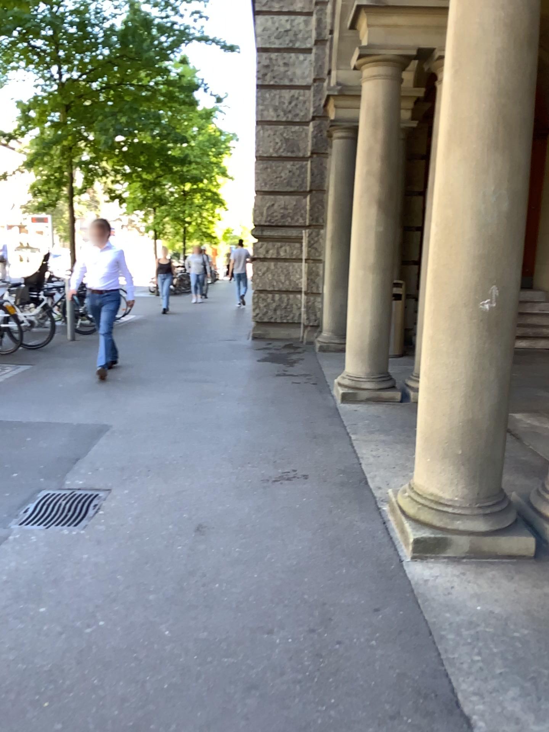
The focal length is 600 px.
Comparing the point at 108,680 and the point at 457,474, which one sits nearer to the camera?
the point at 108,680

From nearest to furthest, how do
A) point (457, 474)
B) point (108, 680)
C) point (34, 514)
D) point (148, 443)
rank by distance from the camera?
point (108, 680)
point (457, 474)
point (34, 514)
point (148, 443)

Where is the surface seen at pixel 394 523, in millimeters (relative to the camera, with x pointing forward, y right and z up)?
(2975, 589, -790)

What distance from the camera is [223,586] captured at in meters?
2.58

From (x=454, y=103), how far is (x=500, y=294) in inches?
33.5

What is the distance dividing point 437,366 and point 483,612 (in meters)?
1.06

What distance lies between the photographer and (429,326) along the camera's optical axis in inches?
109

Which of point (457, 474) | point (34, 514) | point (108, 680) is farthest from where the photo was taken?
point (34, 514)

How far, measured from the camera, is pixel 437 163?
2.69 meters

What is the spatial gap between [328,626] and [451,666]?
464 millimetres

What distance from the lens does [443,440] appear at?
283 centimetres

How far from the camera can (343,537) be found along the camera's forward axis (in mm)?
3000

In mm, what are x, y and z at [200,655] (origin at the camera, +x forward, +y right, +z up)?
(2135, -268, -1034)

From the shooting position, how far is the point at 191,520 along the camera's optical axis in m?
3.24

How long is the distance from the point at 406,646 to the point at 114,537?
1561 mm

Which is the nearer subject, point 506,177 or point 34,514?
point 506,177

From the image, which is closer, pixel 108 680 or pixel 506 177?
pixel 108 680

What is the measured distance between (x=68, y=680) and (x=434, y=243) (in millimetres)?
2248

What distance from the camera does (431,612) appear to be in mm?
2375

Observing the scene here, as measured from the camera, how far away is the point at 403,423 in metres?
4.92

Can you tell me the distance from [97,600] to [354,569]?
111cm

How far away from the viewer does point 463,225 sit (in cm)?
268

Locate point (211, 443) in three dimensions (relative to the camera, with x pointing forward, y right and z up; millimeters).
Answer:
(4535, -484, -599)
